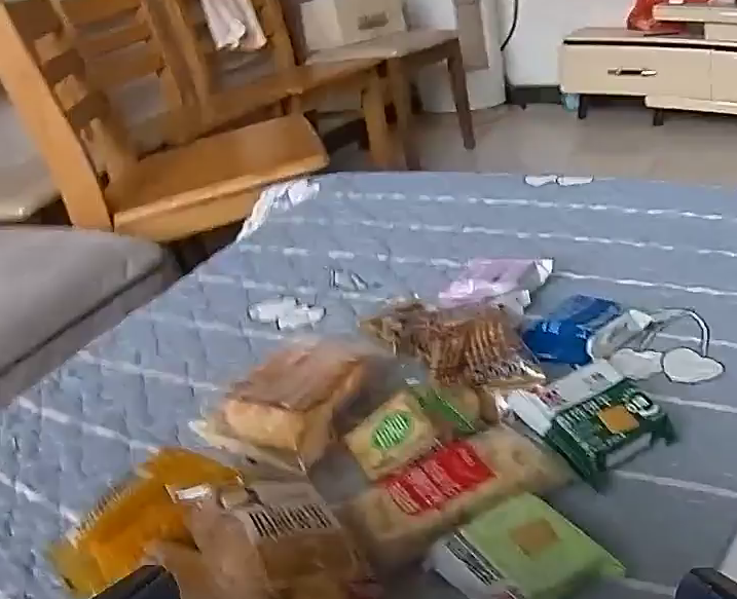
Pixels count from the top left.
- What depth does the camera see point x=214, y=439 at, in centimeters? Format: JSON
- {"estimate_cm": 37.1}
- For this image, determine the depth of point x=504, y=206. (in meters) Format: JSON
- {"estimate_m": 0.591}
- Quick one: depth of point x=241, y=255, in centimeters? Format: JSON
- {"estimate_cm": 60.0}
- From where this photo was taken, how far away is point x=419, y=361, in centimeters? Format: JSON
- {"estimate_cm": 40.3}
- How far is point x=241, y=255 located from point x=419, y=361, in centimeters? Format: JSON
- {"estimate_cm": 24.4}
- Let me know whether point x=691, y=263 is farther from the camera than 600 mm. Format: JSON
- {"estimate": false}
